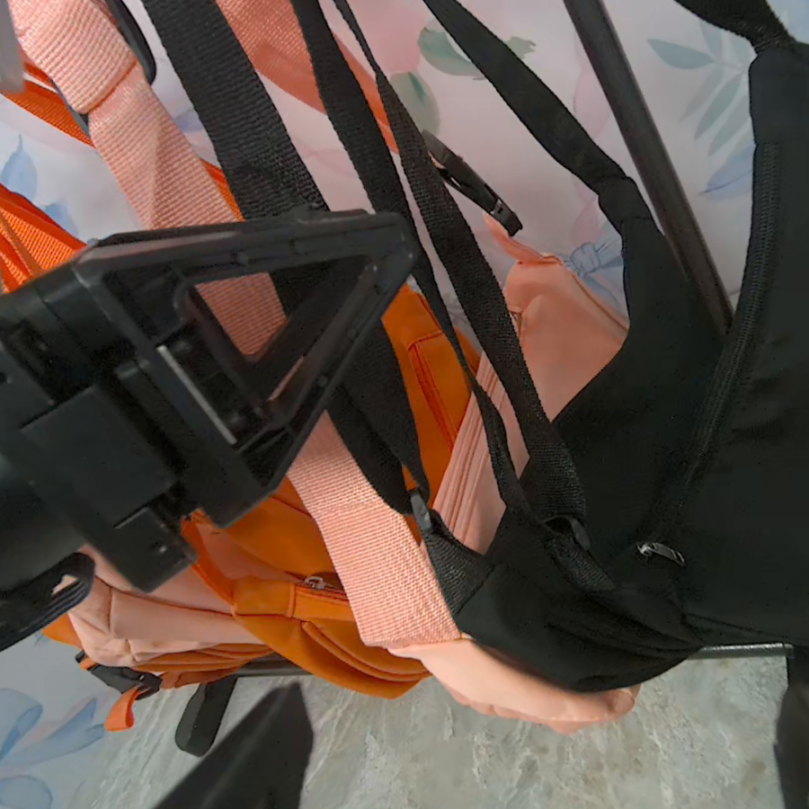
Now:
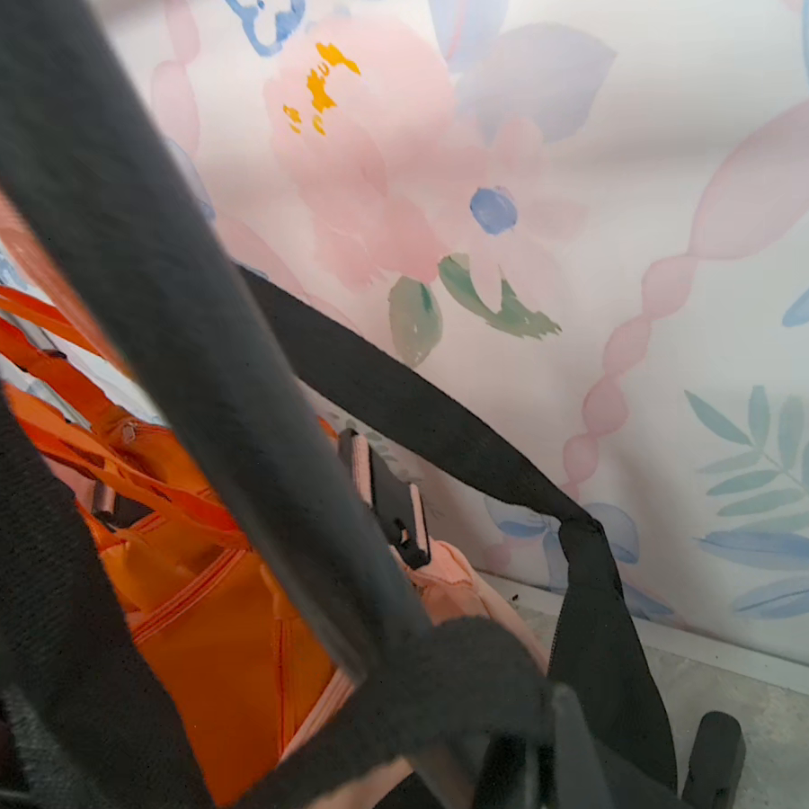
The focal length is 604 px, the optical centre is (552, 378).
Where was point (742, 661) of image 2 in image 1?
hidden
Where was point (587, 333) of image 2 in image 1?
[555, 33]
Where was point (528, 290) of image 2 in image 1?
[496, 20]
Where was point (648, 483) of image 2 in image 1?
hidden
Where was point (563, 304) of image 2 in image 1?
[528, 15]
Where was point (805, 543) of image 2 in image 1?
hidden
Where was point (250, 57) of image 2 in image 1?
out of view
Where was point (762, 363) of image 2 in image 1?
out of view
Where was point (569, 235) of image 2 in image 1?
out of view
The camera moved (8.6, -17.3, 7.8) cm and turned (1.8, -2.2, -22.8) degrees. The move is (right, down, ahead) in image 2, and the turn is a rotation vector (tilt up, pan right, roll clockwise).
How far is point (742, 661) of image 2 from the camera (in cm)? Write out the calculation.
In image 1: hidden, so can't triangulate
Depth: about 45.0 cm
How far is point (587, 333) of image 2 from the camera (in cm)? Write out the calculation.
In image 1: (555, 33)
Lens distortion: small, but non-square pixels can throw off triangulation
Depth: about 36.7 cm
